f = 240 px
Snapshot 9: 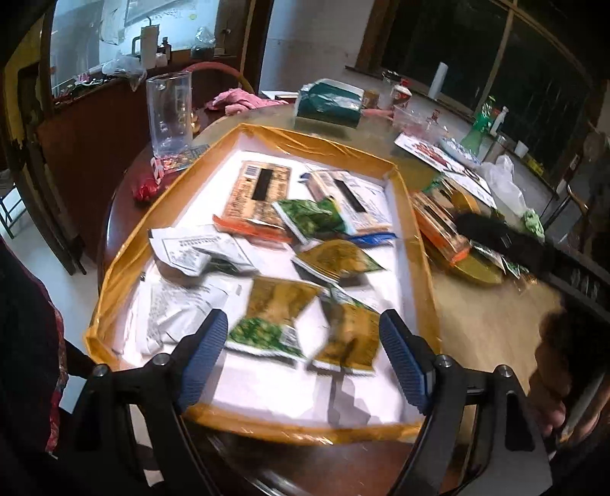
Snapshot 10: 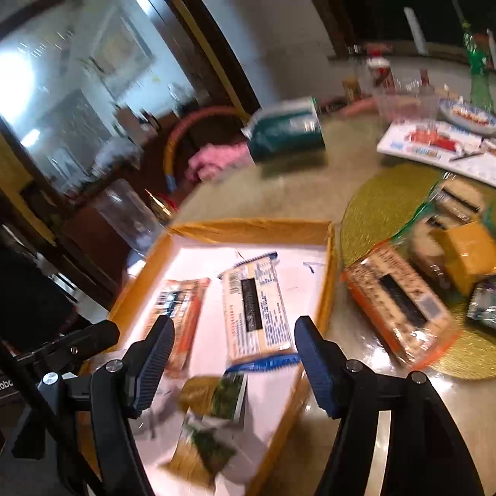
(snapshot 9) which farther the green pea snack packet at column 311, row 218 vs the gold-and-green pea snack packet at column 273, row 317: The green pea snack packet.
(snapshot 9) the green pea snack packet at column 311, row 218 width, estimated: 4.8 cm.
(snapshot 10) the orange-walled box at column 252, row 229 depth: 26.1 cm.
